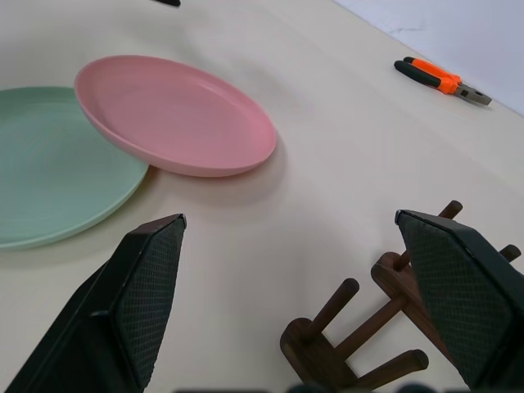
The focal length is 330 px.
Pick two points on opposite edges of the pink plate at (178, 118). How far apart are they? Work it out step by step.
Physical span: about 18.3 cm
Edges: (76, 78), (269, 154)
Span in pixels = sqrt((269 - 76)^2 + (154 - 78)^2) = 207 px
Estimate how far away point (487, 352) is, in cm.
6.6
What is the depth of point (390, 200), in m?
0.328
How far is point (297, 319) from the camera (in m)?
0.222
